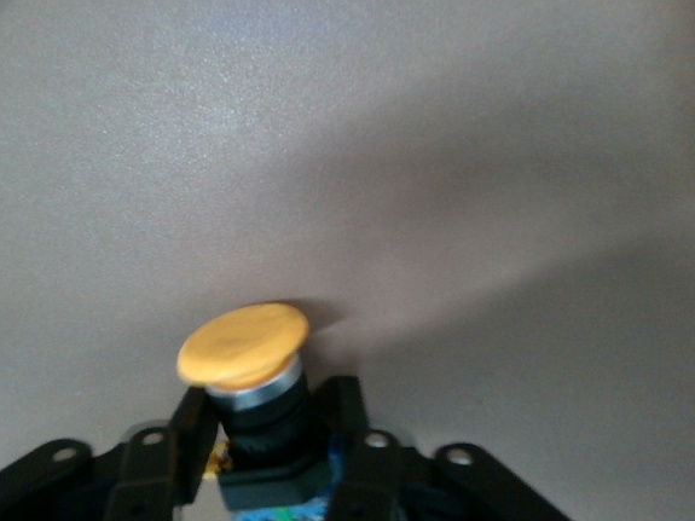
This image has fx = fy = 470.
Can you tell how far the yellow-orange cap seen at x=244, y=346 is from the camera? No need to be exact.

14 cm.

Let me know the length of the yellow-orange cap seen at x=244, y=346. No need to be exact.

4 cm.

